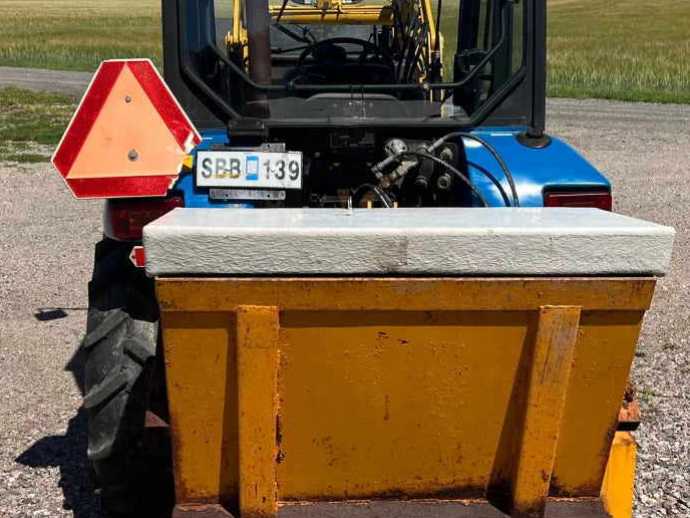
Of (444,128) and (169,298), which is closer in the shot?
(169,298)

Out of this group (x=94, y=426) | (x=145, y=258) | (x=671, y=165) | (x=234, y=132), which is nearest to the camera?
(x=145, y=258)

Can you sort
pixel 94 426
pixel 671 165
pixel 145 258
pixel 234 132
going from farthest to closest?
pixel 671 165 > pixel 234 132 > pixel 94 426 > pixel 145 258

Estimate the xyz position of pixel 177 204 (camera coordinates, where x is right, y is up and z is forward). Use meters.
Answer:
(-0.56, 0.18, 4.00)

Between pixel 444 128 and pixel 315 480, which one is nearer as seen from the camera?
pixel 315 480

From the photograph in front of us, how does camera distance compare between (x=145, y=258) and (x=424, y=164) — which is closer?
(x=145, y=258)

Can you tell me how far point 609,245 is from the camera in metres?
2.84

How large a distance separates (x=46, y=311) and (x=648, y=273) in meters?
4.79

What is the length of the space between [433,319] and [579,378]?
1.37 ft

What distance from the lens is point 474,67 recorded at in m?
4.88

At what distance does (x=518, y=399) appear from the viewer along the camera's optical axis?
3.03 meters

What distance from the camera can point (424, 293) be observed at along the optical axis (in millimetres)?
2885

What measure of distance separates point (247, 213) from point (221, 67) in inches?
71.4

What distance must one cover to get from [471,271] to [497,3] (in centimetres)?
230

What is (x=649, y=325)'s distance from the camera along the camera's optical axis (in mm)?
6636

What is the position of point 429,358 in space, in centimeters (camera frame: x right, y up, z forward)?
(21, -25, 298)

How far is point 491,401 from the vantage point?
304 centimetres

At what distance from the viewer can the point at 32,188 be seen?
11292 millimetres

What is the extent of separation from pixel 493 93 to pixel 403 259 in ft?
7.15

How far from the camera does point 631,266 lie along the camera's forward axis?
2.87m

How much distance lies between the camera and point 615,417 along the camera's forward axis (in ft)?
10.1

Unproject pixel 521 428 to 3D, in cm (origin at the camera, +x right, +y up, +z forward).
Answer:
(45, -43, 306)

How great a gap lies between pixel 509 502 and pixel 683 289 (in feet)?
15.1
